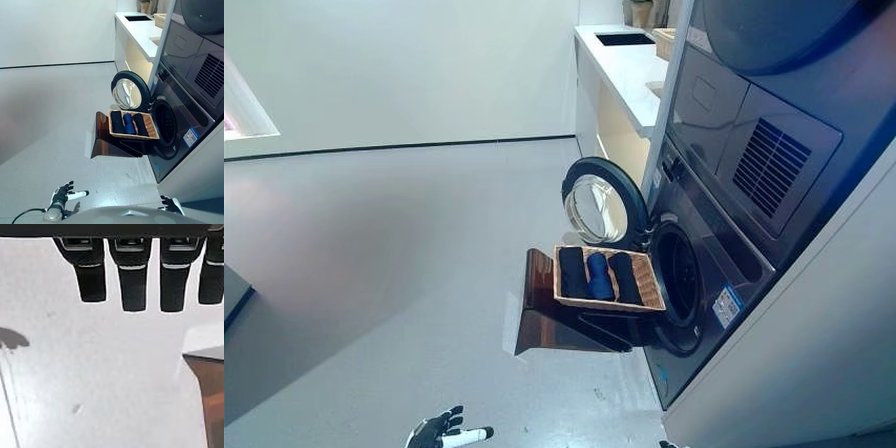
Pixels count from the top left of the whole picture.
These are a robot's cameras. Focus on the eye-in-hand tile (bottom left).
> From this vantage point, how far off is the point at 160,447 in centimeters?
73.1
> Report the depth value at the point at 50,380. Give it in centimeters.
64.4
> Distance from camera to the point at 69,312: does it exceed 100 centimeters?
no
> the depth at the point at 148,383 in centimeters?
71.6
